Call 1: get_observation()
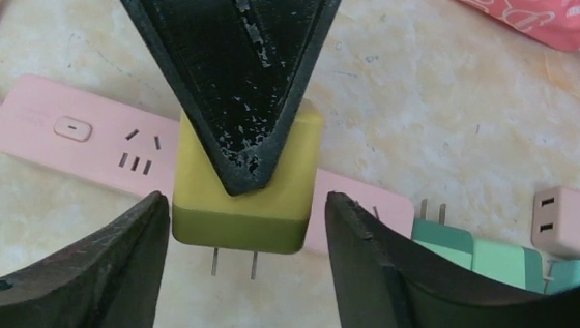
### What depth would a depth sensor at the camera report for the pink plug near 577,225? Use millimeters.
295

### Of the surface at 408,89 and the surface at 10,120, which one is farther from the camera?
surface at 408,89

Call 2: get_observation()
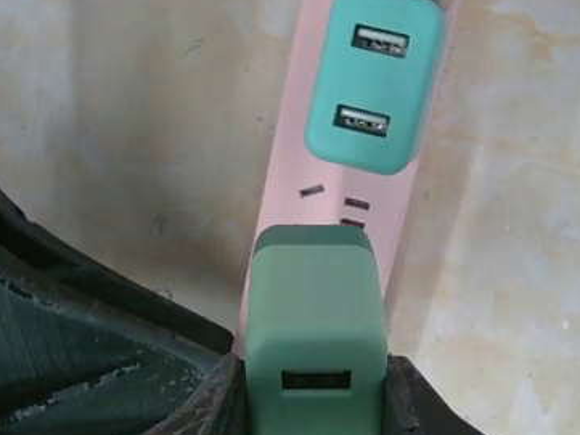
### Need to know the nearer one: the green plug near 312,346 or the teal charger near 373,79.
green plug

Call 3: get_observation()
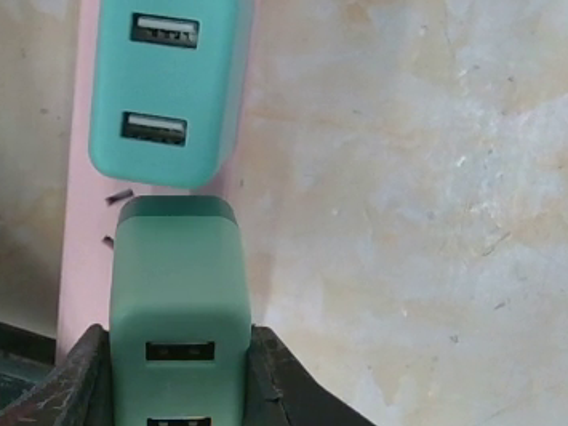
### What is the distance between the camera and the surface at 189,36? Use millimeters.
126

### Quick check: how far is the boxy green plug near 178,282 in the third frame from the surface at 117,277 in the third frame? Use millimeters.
12

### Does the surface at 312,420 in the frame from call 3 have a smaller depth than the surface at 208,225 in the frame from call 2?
yep

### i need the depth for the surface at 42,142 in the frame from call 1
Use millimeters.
218

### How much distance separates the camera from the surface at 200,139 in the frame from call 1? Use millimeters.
116

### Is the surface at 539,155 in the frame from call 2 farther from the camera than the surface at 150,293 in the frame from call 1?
yep

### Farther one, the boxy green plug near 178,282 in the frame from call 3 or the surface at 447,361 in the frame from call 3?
surface at 447,361 in the frame from call 3

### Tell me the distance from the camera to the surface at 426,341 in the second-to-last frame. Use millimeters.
240

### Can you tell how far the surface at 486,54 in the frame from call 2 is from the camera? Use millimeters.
220

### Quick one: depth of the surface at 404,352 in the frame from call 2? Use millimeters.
243

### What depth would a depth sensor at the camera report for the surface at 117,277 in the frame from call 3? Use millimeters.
125

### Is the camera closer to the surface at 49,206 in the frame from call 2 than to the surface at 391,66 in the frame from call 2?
nope

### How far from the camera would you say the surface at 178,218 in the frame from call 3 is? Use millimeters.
142

